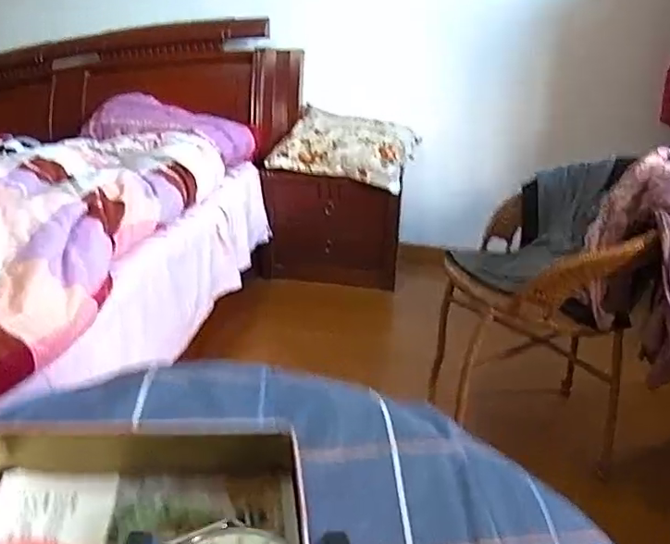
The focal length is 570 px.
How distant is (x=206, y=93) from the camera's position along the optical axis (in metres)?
2.213

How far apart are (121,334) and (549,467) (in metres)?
1.053

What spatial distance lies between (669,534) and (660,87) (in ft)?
6.255

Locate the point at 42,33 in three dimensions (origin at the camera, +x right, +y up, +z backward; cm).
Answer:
(-132.8, 125.3, -234.8)

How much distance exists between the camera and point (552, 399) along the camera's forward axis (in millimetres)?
1566

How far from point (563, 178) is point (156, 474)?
4.523ft

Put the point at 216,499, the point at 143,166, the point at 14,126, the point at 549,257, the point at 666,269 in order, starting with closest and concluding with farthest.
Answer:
the point at 216,499, the point at 666,269, the point at 549,257, the point at 143,166, the point at 14,126

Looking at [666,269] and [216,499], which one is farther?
[666,269]

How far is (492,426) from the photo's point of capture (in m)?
1.436

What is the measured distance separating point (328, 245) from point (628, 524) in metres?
1.466

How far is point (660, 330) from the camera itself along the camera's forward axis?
0.965 m

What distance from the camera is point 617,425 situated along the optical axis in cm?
147.1

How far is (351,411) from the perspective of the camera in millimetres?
405

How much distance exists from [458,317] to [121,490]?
175.6 centimetres

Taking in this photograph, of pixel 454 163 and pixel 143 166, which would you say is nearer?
pixel 143 166

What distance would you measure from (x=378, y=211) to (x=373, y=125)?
365mm

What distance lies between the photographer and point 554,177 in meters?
1.442

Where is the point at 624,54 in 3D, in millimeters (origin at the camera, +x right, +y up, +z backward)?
(1281, 1011, -2131)

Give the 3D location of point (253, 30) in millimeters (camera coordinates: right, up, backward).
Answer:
(-293, 1029, -2216)

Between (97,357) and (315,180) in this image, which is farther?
(315,180)

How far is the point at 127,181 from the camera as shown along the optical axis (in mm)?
1272

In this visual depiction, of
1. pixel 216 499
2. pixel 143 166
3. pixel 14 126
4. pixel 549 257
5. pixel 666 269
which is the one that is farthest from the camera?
pixel 14 126

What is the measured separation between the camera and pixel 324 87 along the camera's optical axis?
2.350 m
